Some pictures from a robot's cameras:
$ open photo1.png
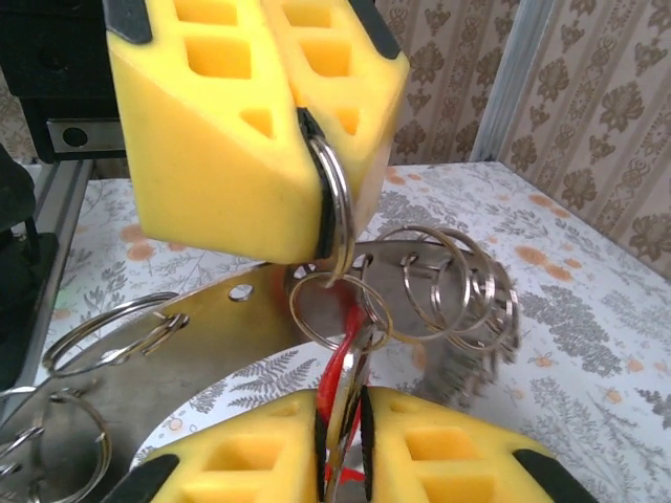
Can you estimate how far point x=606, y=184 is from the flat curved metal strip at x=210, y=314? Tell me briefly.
70.8 centimetres or so.

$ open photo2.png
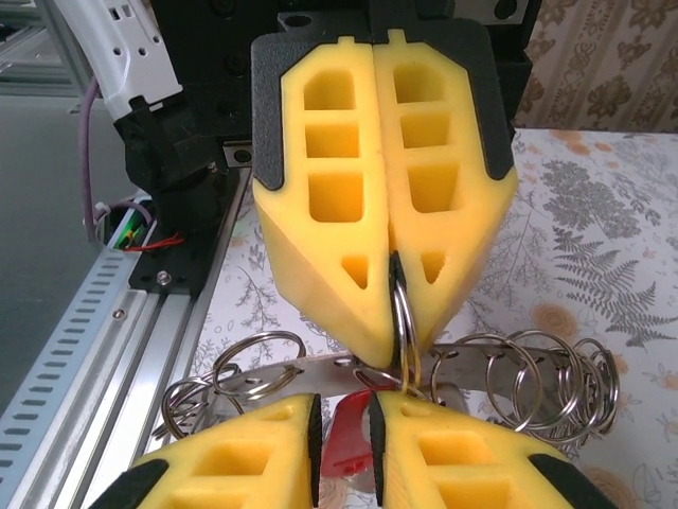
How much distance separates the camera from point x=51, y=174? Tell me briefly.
About 52.4 centimetres from the camera.

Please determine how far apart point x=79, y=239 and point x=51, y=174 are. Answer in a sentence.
I get 14.7 centimetres.

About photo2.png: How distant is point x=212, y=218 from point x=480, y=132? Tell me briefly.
Looks like 39.4 centimetres.

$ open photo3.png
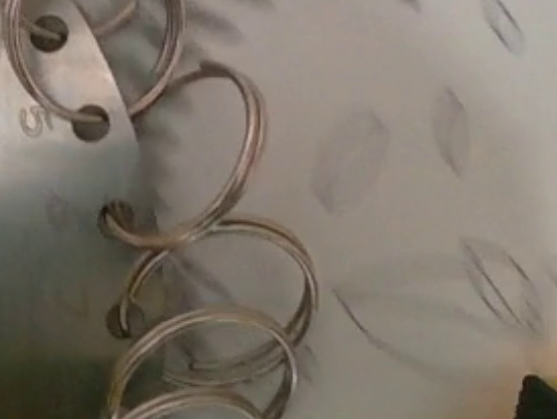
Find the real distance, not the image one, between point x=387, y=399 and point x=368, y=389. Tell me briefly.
Roughly 0.3 centimetres in a straight line.

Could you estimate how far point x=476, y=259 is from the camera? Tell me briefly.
About 10.4 centimetres from the camera.

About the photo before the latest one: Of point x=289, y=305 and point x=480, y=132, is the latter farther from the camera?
no

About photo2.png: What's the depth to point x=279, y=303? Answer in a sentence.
It's about 38.9 centimetres away.

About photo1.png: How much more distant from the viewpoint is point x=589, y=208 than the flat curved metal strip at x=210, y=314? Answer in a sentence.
Point x=589, y=208 is 55.8 centimetres farther back.

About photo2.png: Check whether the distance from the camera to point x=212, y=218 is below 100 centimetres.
yes

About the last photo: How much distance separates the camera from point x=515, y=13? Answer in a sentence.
I'd estimate 10.3 centimetres.

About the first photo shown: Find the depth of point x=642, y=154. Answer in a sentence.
Point x=642, y=154 sits about 58.2 centimetres away.

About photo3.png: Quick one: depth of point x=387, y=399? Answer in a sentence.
It's 10.4 centimetres away.

